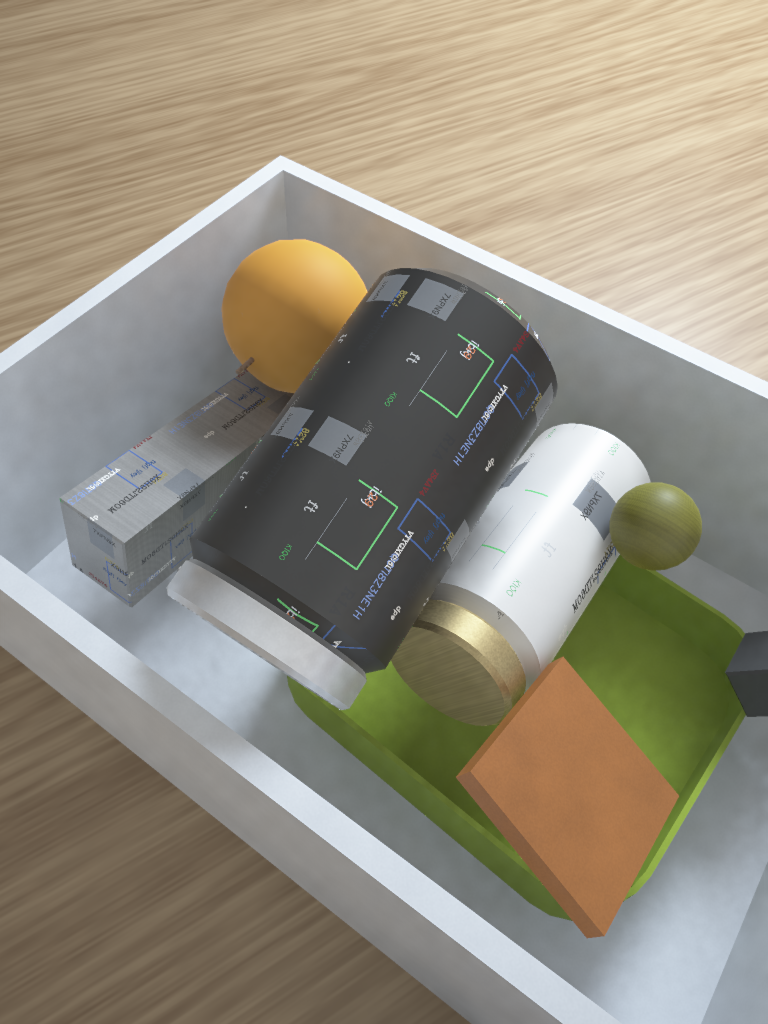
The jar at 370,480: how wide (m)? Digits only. 0.078
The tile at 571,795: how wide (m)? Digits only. 0.068
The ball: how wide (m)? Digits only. 0.034
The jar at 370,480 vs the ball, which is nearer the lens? jar
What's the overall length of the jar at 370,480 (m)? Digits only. 0.143
